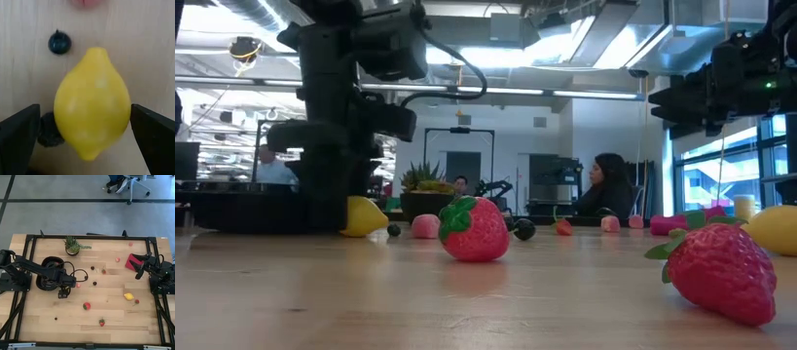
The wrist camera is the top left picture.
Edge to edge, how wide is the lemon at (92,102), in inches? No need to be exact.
2

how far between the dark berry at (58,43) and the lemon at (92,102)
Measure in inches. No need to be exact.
2

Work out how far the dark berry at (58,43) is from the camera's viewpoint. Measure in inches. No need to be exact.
4

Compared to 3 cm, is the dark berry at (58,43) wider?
no

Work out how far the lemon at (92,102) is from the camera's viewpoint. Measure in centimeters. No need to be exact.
9

